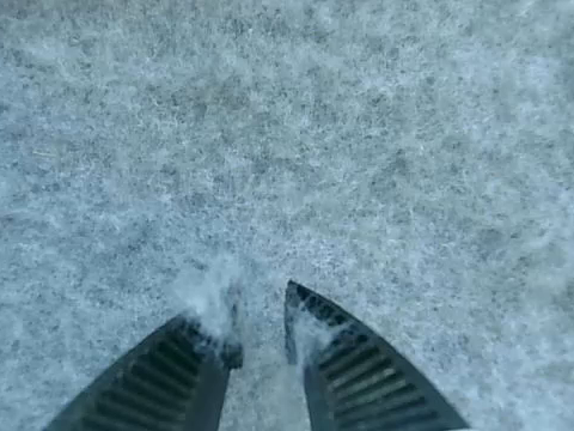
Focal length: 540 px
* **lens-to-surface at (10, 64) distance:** 0.135 meters.
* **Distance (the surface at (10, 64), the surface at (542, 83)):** 0.133 meters.
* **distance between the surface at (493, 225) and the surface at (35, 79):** 0.120 meters.
